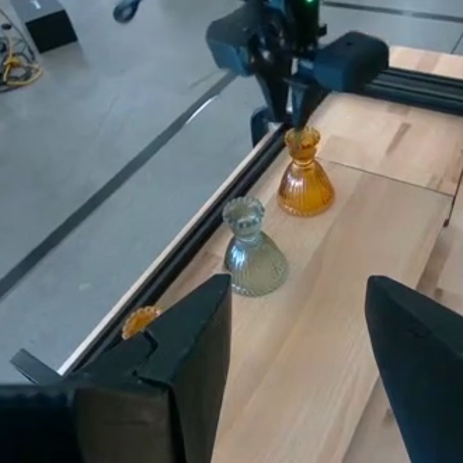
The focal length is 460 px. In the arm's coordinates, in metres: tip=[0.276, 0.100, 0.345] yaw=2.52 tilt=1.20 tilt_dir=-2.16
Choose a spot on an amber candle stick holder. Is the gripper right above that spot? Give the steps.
Amber candle stick holder: pixel (306, 194)
Where the gripper would land: below the picture
Gap right in the picture: about 0.023 m
Gap up in the picture: about 0.342 m
Picture right, in the arm's axes = (cos(yaw), sin(yaw)) = (cos(2.52), sin(2.52)) = (-0.813, 0.582)
Picture up, in the arm's axes = (-sin(yaw), cos(yaw)) = (-0.582, -0.813)
Move = gap right * picture right + gap up * picture up = 0.023 * (-0.813, 0.582) + 0.342 * (-0.582, -0.813) = (-0.218, -0.265) m
Goal = tip + move = (0.276, 0.100) + (-0.218, -0.265) = (0.058, -0.165) m
Distance to move = sqrt((-0.218)^2 + (-0.265)^2) = 0.343 m
Lined up (within 0.02 m)? 0.343 >= 0.02, so no
